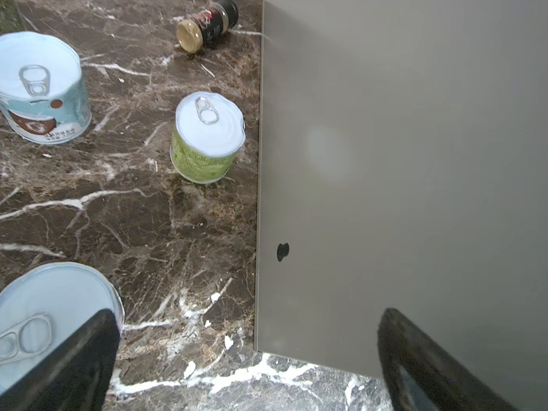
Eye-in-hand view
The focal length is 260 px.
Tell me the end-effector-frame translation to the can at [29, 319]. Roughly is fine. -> You'd move 13 cm to the left, 6 cm down and 5 cm forward.
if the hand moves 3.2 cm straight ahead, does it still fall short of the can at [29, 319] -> yes
